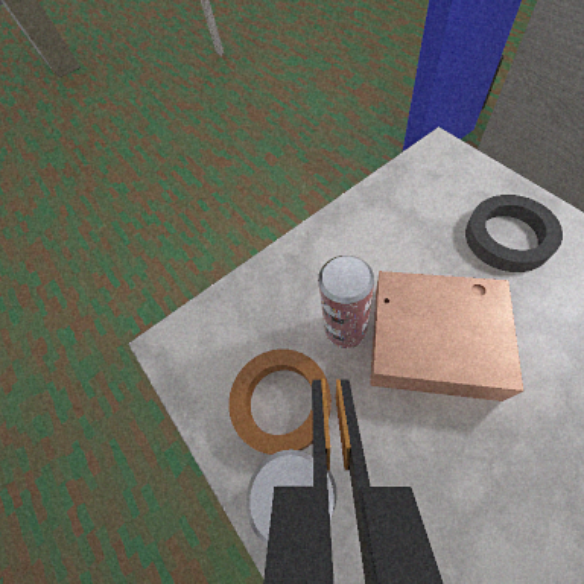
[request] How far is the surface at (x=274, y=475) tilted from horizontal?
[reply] About 0 deg
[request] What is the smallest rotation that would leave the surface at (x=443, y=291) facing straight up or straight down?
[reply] About 0 deg
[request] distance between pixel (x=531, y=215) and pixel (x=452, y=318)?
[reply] About 224 mm
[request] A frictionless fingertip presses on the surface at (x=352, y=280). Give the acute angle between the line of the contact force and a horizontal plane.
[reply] About 90 deg
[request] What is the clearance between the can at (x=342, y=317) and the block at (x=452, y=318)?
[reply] About 8 mm
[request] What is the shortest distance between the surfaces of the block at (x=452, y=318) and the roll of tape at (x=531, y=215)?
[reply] About 50 mm
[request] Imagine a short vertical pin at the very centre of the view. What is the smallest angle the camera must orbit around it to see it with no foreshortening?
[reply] About 61 deg
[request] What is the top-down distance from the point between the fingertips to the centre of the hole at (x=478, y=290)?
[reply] About 226 mm
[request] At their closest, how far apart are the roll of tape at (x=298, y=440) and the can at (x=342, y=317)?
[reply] About 34 mm
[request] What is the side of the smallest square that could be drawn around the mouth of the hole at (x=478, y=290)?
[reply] About 16 mm
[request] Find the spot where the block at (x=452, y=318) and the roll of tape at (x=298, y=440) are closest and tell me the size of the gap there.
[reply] About 47 mm
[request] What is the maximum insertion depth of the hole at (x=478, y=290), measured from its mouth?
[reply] About 5 mm
